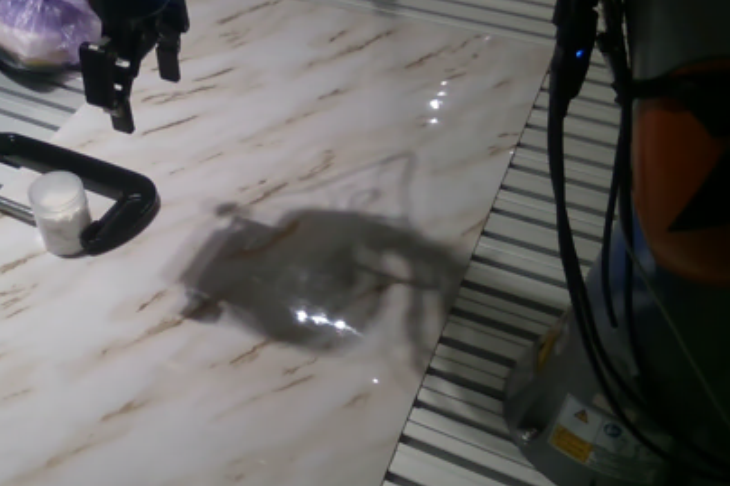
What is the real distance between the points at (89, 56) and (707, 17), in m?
0.480
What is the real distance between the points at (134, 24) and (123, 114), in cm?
8.5
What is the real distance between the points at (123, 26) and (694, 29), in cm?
46.1
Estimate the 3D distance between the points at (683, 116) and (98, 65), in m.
0.467
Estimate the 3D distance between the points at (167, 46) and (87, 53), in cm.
12.6
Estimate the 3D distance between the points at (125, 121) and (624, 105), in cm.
45.1
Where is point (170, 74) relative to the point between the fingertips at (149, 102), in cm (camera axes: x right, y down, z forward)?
2.0, -3.2, 2.0
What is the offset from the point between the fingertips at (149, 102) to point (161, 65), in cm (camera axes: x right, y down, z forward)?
1.1, -4.1, 1.7
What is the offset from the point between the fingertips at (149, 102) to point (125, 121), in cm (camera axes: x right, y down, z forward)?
-1.7, 2.7, -4.0
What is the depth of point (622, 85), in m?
0.518
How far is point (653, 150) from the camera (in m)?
0.500
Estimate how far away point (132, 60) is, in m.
0.756
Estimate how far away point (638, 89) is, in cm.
50.0
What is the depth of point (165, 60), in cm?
84.4
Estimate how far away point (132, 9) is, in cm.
71.8
